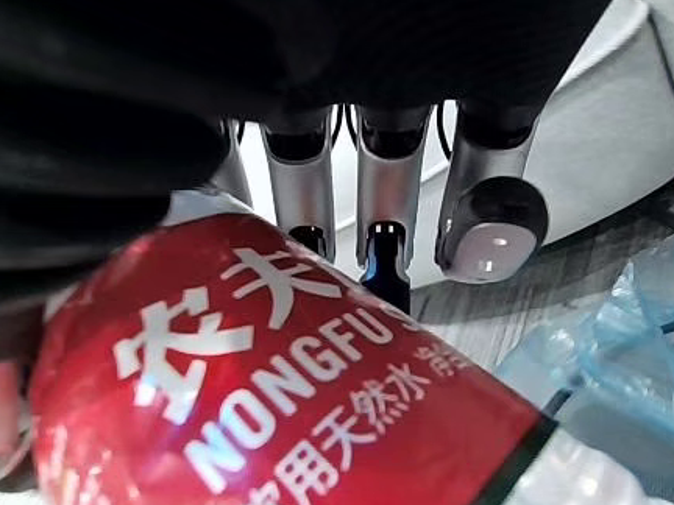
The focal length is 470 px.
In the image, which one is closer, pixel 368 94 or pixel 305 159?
pixel 368 94

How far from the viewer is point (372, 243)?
13.9 cm

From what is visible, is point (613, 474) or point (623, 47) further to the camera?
point (623, 47)

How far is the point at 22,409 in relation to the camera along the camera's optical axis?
0.079 meters

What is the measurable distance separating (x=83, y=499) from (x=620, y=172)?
443 millimetres

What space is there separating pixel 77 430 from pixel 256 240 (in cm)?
4.2

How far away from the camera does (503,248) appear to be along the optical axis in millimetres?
116

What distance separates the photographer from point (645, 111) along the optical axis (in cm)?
34.8

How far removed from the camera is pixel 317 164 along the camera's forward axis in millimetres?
131

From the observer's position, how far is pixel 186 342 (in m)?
0.072

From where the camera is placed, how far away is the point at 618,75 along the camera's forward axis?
331mm

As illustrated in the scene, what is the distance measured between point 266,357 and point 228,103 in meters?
0.036

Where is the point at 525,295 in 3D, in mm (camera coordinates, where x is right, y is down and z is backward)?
(247, 57, -608)

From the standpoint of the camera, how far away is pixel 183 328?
0.240 ft

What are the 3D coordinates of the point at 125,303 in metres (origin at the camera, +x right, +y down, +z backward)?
(-0.034, 0.008, -0.077)

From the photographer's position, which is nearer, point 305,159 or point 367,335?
point 367,335

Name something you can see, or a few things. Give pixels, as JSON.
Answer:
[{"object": "red label band", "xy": [258, 420]}]
